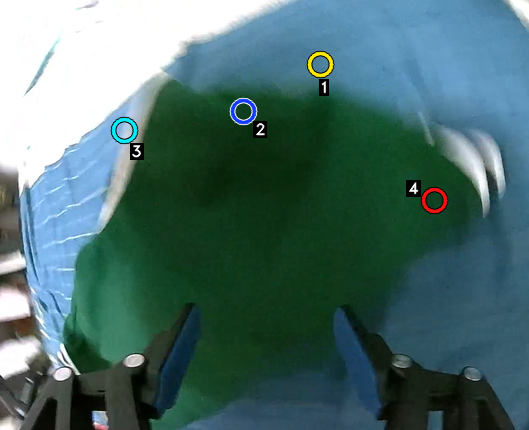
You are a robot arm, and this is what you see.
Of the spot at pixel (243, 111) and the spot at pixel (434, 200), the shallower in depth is the spot at pixel (434, 200).
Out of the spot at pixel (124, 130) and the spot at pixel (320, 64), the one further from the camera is the spot at pixel (124, 130).
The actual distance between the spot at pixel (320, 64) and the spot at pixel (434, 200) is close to fifteen centimetres.
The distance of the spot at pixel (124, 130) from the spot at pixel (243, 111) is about twenty centimetres.
